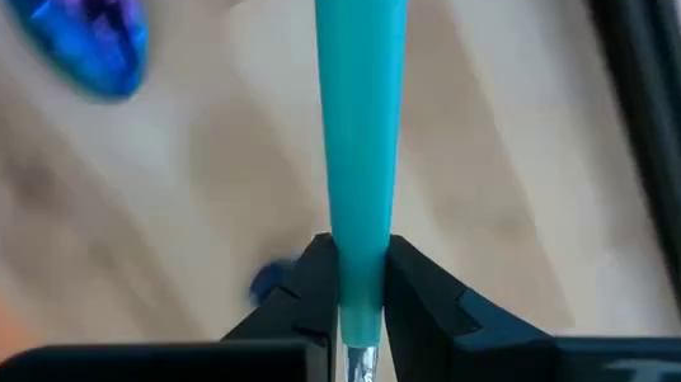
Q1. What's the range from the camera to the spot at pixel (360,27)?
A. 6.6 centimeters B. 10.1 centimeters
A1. A

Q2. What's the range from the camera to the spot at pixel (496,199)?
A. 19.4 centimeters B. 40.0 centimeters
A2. A

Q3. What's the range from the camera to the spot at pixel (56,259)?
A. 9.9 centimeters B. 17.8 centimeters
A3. B

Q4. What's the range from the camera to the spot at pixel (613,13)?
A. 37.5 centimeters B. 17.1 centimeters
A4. B

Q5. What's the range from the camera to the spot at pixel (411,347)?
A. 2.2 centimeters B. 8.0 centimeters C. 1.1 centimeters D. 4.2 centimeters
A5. B

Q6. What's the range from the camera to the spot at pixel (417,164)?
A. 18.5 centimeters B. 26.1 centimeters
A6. A

